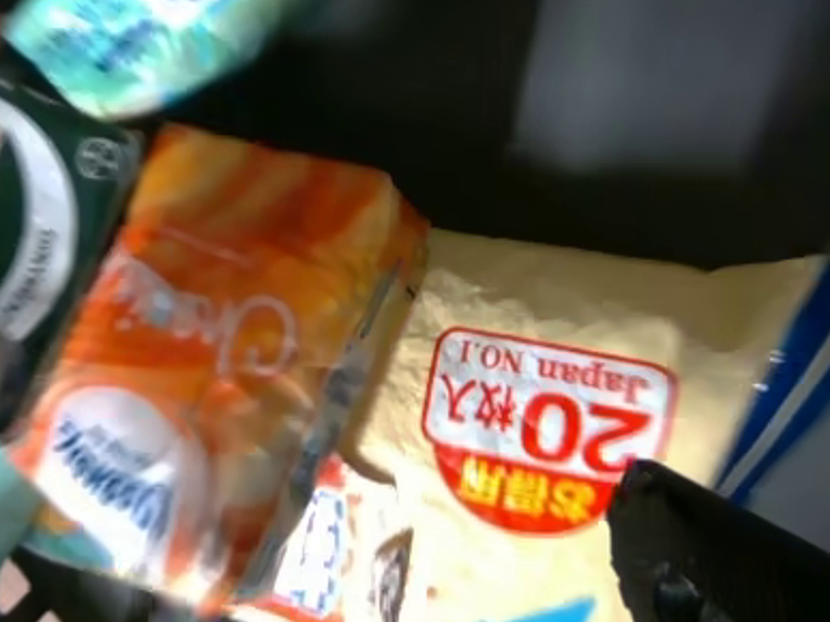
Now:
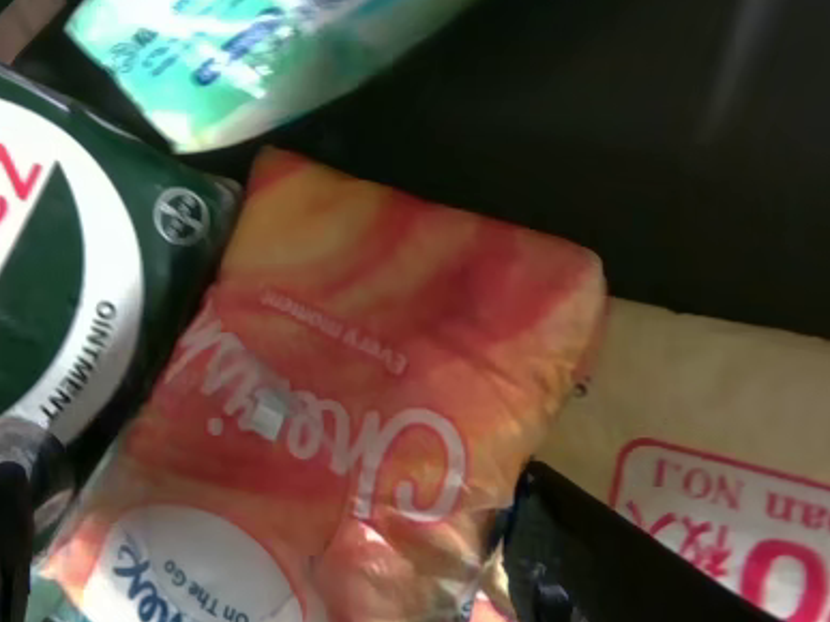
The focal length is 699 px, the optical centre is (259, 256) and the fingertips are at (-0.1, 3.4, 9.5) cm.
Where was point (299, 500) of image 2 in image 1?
[181, 369]
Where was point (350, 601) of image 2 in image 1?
[217, 434]
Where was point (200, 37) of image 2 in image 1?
[98, 35]
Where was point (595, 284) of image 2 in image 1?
[387, 195]
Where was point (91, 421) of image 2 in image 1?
[36, 323]
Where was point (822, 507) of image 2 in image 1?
[575, 365]
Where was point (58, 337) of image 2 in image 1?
[8, 260]
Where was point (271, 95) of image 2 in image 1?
[152, 75]
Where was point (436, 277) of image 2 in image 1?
[277, 201]
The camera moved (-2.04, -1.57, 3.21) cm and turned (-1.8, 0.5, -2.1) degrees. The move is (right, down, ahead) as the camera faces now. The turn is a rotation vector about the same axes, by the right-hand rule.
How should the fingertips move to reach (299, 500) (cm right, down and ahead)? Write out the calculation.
Match in image 1: (181, 369)
Lens distortion: small
Without the rotation = (181, 369) rotated by (1.8, -0.5, 2.1) degrees = (172, 344)
Shift in y = 344 - 500 = -156 px
Pixels from centre = 344 - 256 = 88 px
Depth = (focal length × move down - pixels from centre × move ahead) / shift = (699 × (-1.57) - 88 × 3.21) / (-156) = (-1097.43 - 282.48) / (-156) = -1379.91 / (-156) = 8.8 cm
Right of the camera = (x - centre x) × depth / focal length = (299 - 259) × 8.8 / 699 = 0.5 cm
Down from the camera = (y - centre y) × depth / focal length = (500 - 256) × 8.8 / 699 = 3.1 cm
From the fingertips = (right, down, depth) - fingertips = (0.5, 3.1, 8.8) - (-0.1, 3.4, 9.5) = (0.6, -0.3, -0.7) cm
Would closing now pinch that exact spot? yes
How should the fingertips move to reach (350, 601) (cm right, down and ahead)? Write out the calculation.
Match in image 1: (217, 434)
Lens distortion: small
Without the rotation = (217, 434) rotated by (1.8, -0.5, 2.1) degrees = (205, 409)
Shift in y = 409 - 601 = -192 px
Pixels from centre = 409 - 256 = 153 px
Depth = (focal length × move down - pixels from centre × move ahead) / shift = (699 × (-1.57) - 153 × 3.21) / (-192) = (-1097.43 - 491.13) / (-192) = -1588.56 / (-192) = 8.3 cm
Right of the camera = (x - centre x) × depth / focal length = (350 - 259) × 8.3 / 699 = 1.1 cm
Down from the camera = (y - centre y) × depth / focal length = (601 - 256) × 8.3 / 699 = 4.1 cm
From the fingertips = (right, down, depth) - fingertips = (1.1, 4.1, 8.3) - (-0.1, 3.4, 9.5) = (1.2, 0.7, -1.2) cm
Would closing now pinch that exact spot? yes
